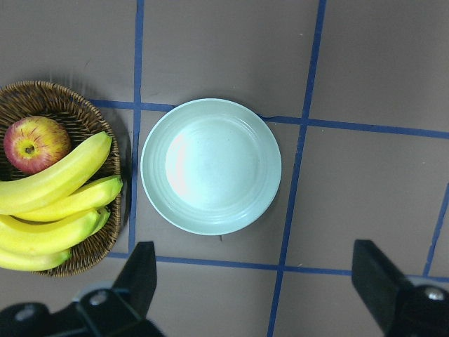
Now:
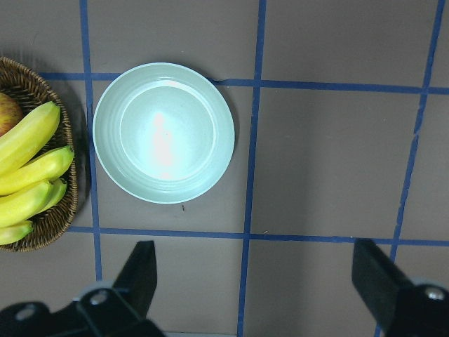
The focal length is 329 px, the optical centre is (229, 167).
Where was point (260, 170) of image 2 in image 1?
[300, 205]
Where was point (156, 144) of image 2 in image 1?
[200, 175]
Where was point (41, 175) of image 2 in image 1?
[88, 205]
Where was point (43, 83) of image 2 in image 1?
[97, 112]
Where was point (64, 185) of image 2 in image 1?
[108, 213]
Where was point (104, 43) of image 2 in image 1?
[156, 75]
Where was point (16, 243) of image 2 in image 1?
[52, 268]
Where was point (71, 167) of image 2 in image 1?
[117, 196]
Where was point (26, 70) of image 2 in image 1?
[80, 99]
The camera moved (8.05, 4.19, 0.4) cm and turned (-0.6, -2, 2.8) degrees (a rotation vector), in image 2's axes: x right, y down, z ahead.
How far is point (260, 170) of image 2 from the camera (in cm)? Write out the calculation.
Same point in image 1: (300, 205)
Lens distortion: small
Corrected for the turn = (300, 205) rotated by (0.6, 2, -2.8) degrees = (314, 198)
Shift in x = 314 - 260 = 54 px
Pixels from centre = 314 - 229 = 85 px
Depth = (focal length × move right - pixels from centre × move ahead) / shift = (329 × 8.05 - 85 × 0.4) / 54 = (2648.45 - 34) / 54 = 2614.45 / 54 = 48.4 cm
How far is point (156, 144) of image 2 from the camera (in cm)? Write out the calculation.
Same point in image 1: (200, 175)
Lens distortion: small
Corrected for the turn = (200, 175) rotated by (0.6, 2, -2.8) degrees = (212, 173)
Shift in x = 212 - 156 = 56 px
Pixels from centre = 212 - 229 = -17 px
Depth = (focal length × move right - pixels from centre × move ahead) / shift = (329 × 8.05 - (-17) × 0.4) / 56 = (2648.45 - (-6.8)) / 56 = 2655.25 / 56 = 47.4 cm
